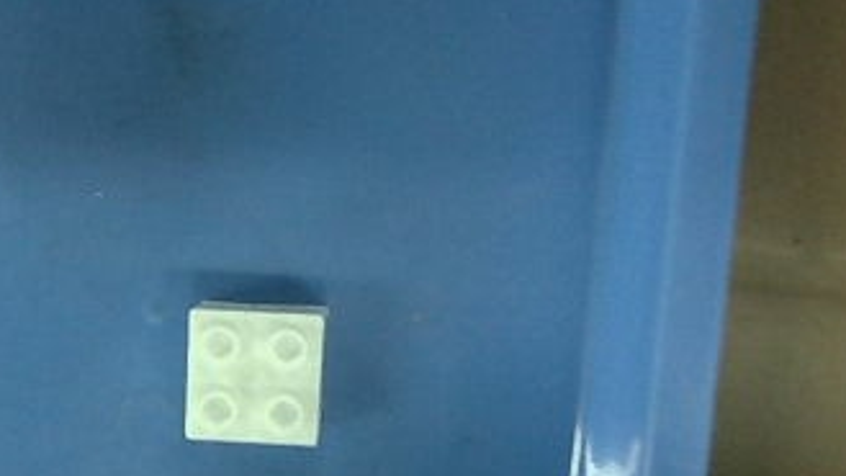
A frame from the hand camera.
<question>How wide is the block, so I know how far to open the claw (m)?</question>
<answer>0.031</answer>
